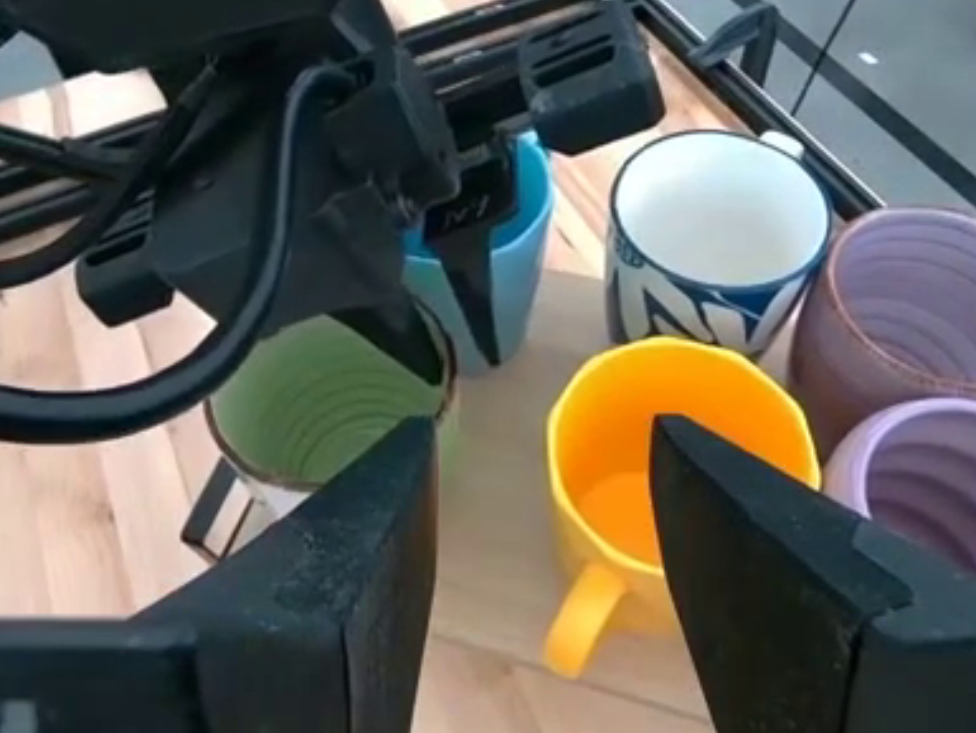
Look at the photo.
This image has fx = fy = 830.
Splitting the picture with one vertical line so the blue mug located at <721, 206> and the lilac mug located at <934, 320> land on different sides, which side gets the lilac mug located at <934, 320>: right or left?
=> right
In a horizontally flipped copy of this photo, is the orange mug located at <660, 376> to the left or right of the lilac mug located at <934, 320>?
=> right
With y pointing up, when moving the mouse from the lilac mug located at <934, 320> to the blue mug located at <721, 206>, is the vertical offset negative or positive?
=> positive
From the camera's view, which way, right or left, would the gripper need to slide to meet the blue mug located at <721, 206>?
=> right
